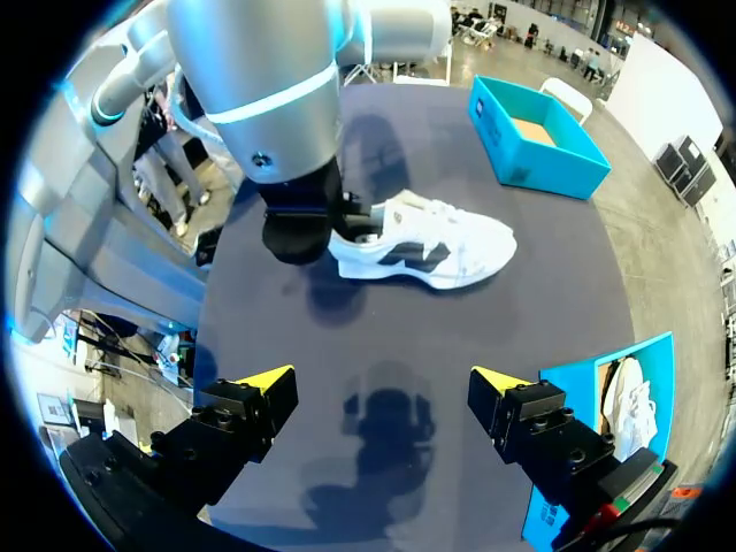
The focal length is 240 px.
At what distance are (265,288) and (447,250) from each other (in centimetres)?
32.4

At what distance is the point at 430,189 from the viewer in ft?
1.570

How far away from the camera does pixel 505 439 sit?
70mm

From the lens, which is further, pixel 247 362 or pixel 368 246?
pixel 247 362

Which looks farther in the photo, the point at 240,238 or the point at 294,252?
the point at 240,238

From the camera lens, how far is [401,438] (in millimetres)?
312

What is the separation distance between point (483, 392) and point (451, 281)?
291 millimetres

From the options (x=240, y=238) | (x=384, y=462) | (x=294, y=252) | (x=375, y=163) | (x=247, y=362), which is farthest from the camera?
(x=375, y=163)

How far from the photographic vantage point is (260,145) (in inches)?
5.20

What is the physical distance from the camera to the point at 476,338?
1.195 feet

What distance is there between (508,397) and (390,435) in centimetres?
30.6

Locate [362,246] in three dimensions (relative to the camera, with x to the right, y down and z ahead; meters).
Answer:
(-0.029, -0.049, 0.328)

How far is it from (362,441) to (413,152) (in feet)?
1.992

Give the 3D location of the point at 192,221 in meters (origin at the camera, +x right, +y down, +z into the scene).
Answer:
(-1.573, -0.504, 1.488)

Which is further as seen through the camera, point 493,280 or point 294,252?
point 493,280

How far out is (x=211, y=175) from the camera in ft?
5.516

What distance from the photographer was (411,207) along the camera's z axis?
334 mm

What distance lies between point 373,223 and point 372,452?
1.138 feet

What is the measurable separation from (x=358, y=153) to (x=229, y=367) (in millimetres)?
546

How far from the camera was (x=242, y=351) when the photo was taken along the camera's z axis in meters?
0.366

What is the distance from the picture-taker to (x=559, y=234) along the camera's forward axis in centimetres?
43.4

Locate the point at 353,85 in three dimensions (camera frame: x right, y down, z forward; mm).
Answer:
(-118, -769, 710)

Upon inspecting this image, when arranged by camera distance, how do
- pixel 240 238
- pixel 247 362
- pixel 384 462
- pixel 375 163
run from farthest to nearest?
pixel 375 163 > pixel 240 238 > pixel 247 362 > pixel 384 462
